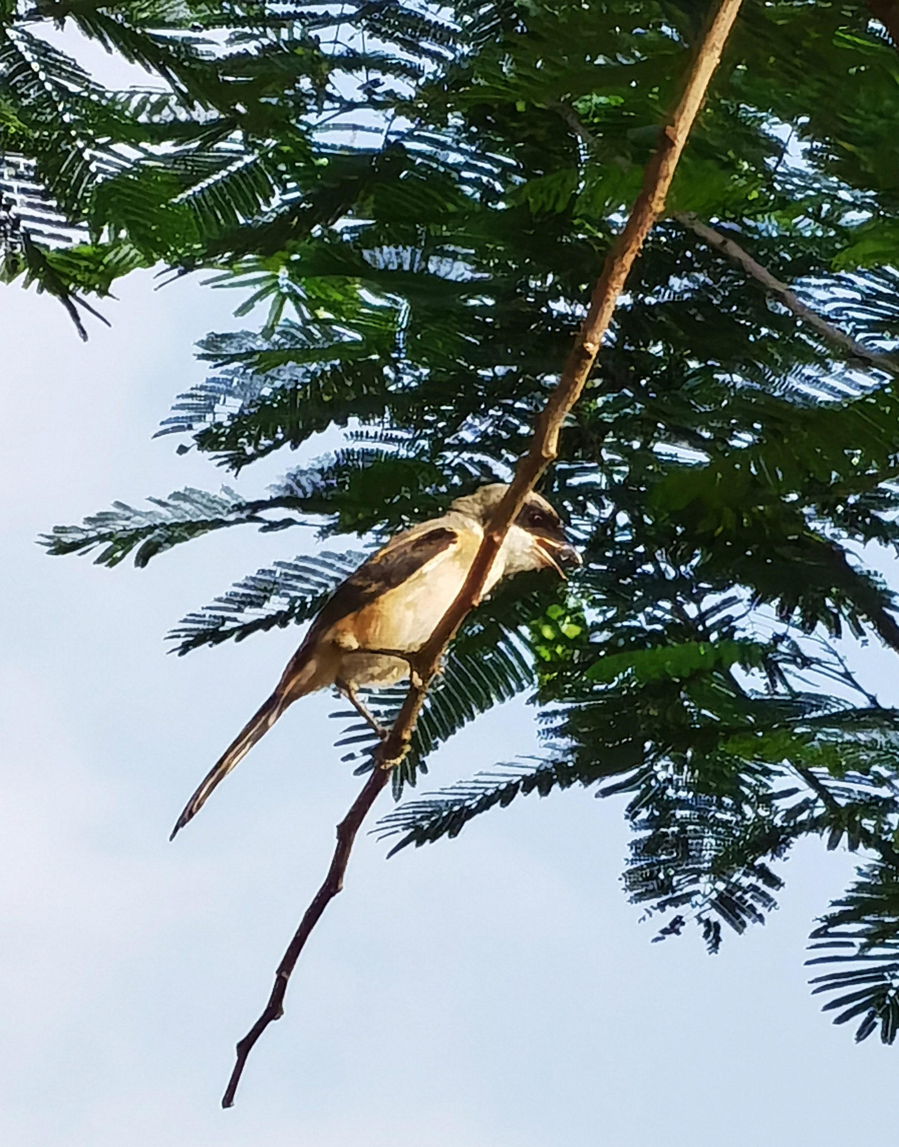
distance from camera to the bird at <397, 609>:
82.9 centimeters
